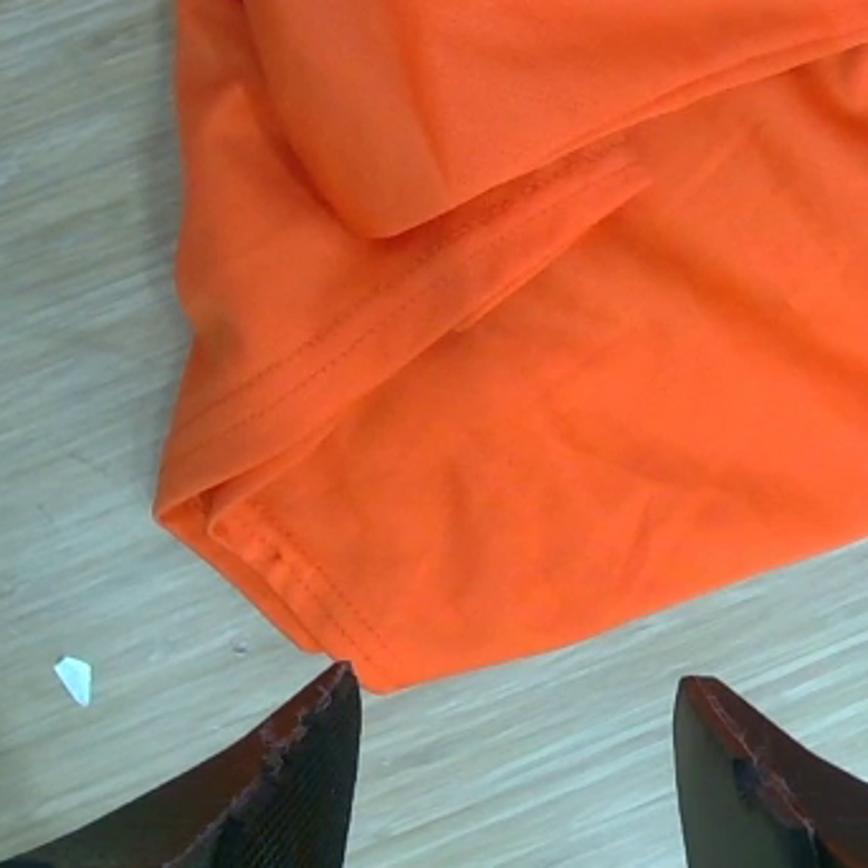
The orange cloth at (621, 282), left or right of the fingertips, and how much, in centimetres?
2.5 centimeters right

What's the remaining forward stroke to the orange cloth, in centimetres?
14.7 centimeters

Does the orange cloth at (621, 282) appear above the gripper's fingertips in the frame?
yes

